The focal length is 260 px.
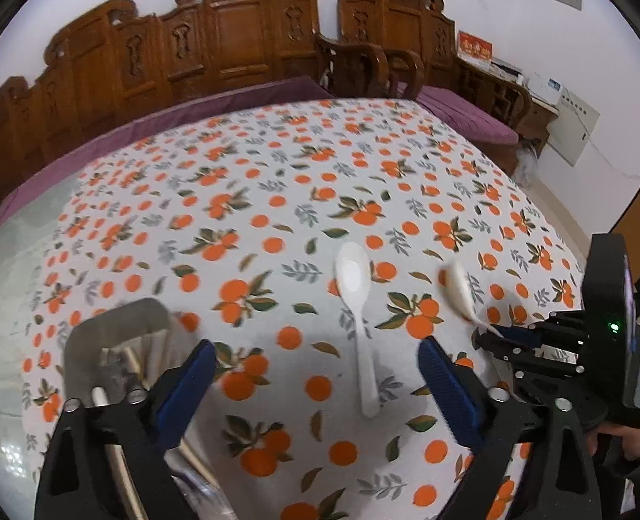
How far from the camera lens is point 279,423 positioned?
170mm

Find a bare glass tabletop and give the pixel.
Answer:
[5, 267]

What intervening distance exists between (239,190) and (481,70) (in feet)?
4.615

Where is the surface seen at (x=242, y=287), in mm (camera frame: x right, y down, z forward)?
(-73, 26, 240)

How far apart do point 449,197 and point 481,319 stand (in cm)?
18.9

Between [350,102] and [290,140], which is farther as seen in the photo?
[350,102]

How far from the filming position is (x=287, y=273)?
0.827ft

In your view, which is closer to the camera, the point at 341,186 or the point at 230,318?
the point at 230,318

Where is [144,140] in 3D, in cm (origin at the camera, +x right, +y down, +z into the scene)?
(-38.1, -26.4, 43.8)

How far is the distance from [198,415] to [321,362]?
0.112 metres

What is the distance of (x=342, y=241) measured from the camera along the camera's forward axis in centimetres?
27.7

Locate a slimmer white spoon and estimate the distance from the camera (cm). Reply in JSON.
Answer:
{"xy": [356, 315], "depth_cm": 22.4}

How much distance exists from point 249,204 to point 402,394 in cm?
26.4

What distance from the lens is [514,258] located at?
278 mm

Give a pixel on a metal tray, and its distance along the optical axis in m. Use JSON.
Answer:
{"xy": [117, 319], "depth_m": 0.170}

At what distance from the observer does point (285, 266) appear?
0.257 m

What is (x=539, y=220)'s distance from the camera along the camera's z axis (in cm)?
33.3

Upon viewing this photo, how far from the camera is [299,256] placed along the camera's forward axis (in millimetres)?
264

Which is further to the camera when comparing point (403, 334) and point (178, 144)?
point (178, 144)

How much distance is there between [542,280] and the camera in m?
0.259
